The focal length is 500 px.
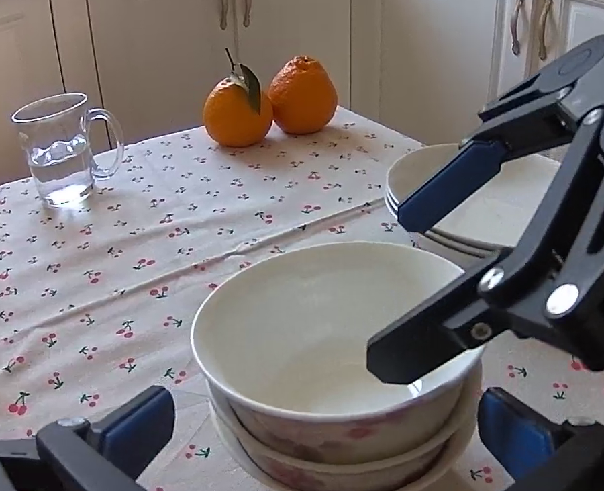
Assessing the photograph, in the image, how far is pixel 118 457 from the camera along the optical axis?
0.329 ft

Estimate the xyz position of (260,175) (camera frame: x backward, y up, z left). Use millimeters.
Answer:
(-500, 70, 42)

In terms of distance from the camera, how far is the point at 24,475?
81 millimetres

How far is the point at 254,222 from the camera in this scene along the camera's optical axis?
1.378 ft

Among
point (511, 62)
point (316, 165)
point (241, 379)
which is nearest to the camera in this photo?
point (241, 379)

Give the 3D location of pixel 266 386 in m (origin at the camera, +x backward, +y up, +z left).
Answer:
(-0.187, -0.054, 0.014)

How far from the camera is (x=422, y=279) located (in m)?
0.208

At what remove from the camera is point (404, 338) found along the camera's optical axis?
132 mm

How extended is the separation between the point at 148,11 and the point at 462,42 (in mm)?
761

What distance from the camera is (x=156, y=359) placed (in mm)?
290

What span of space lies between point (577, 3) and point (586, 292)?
999mm

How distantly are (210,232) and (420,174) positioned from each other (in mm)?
185

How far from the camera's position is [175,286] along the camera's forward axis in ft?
1.149

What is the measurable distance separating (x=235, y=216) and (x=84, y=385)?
0.671 feet

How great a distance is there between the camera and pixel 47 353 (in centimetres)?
29.2

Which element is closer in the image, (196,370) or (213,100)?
(196,370)

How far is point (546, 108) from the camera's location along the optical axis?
164 millimetres

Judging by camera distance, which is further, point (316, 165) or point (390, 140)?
point (390, 140)

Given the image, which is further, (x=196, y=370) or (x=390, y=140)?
(x=390, y=140)

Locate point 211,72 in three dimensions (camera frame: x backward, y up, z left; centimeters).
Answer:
(-126.8, 46.2, 24.3)

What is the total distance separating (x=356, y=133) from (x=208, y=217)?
247 mm

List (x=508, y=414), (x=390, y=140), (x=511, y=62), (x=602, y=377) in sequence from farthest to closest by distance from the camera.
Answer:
(x=511, y=62) > (x=390, y=140) > (x=602, y=377) > (x=508, y=414)

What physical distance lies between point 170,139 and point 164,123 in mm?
722
